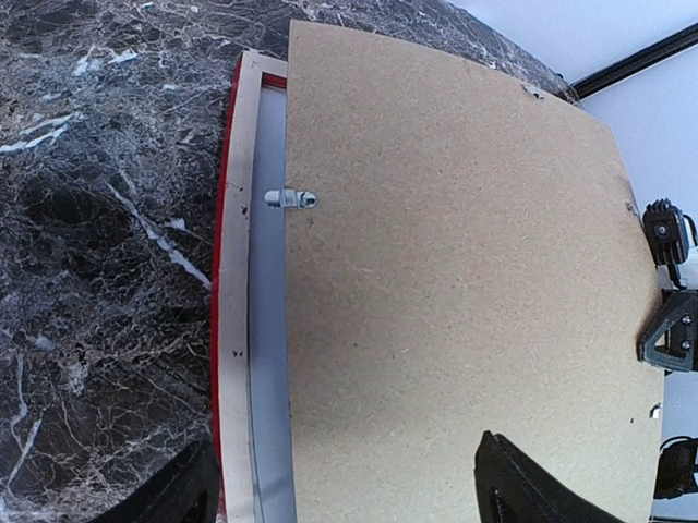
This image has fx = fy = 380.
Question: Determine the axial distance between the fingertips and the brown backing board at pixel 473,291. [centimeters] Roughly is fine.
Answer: 9

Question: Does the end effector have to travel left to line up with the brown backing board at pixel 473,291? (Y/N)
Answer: N

